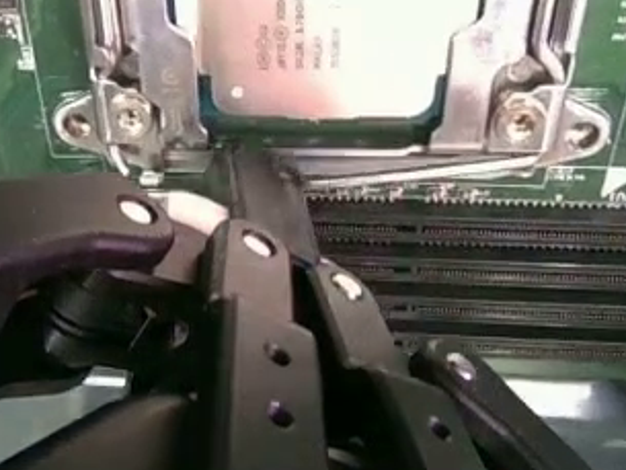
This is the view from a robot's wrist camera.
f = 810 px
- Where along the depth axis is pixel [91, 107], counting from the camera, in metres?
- Looks like 0.155m.
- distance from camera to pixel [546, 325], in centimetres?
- Maybe 18.2cm.
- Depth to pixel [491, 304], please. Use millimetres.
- Looks like 180mm.
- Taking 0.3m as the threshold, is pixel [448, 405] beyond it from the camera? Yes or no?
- No.
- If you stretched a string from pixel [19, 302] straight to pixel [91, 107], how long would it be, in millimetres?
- Around 62mm, point to point.
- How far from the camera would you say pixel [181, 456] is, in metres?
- Roughly 0.080m from the viewpoint.
